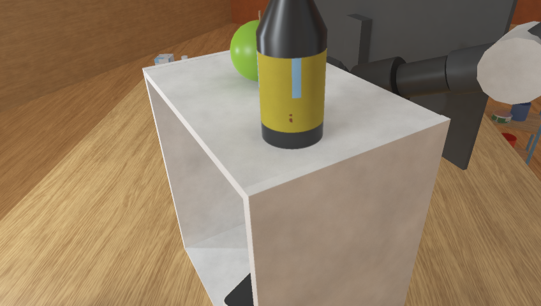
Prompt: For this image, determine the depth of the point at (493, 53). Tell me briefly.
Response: About 15.2 in from the camera.

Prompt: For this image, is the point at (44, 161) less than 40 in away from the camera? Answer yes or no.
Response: No.

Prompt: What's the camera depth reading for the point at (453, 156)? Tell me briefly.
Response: Close to 25.0 in.

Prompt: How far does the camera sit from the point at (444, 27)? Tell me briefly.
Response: Around 23.0 in.

